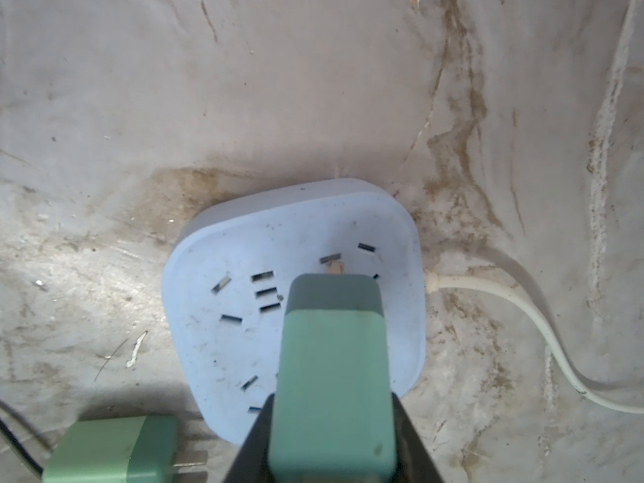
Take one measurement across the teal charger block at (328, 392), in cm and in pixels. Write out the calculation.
Physical size ≈ 2.4 cm
Endpoints: (276, 393), (391, 391)
Size in the image = √((391 - 276)² + (393 - 391)²) = 115 px
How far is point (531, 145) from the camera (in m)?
0.158
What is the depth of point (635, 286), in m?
0.201
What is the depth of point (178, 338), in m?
0.118
